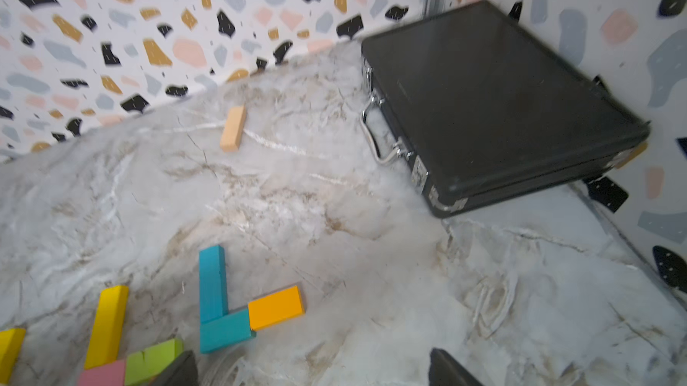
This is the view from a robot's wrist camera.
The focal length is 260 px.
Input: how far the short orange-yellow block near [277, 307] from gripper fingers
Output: That's about 20.1 cm.
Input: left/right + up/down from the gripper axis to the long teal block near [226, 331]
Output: To line the gripper up with the long teal block near [226, 331] in its own frame, it should move 9.9 cm left and 14.5 cm down.
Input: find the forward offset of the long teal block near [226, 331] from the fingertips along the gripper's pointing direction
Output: Around 14.0 cm forward.
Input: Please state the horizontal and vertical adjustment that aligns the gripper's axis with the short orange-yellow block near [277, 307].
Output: Move the gripper 4.3 cm left and 12.4 cm down.
